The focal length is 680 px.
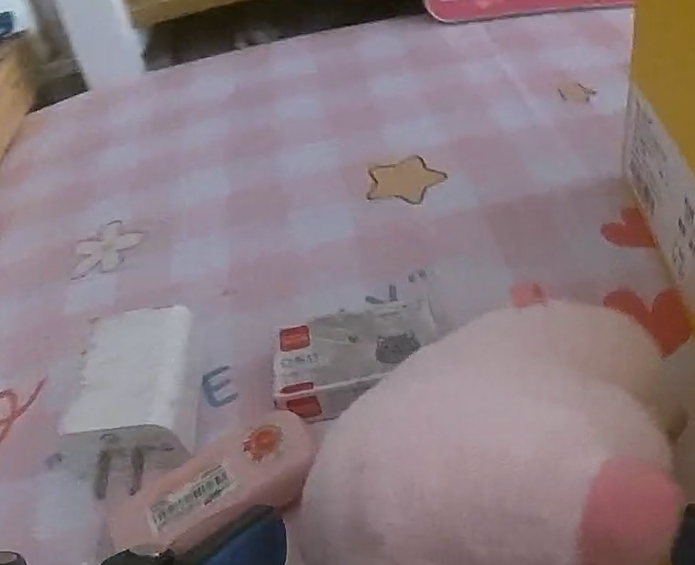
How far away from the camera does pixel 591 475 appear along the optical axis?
3.92 inches

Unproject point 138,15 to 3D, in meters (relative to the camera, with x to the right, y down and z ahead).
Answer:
(-0.154, -0.190, 0.447)

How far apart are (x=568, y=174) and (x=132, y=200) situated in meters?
0.211

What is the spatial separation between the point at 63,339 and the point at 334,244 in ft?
0.400

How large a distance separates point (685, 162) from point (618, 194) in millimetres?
70

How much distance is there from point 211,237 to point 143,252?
33mm

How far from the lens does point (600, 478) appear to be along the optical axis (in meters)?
0.099

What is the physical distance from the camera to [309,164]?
12.76 inches

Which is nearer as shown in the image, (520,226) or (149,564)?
(149,564)

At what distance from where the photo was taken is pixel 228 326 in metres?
0.258

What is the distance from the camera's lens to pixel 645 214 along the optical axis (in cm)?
25.1

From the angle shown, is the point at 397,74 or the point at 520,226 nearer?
the point at 520,226

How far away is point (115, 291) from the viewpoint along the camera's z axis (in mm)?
287

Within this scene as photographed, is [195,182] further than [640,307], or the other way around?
[195,182]

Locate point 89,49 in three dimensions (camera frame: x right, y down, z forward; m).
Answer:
(-0.184, -0.162, 0.436)

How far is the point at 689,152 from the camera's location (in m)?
0.196

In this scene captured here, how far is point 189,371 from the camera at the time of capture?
0.223 m
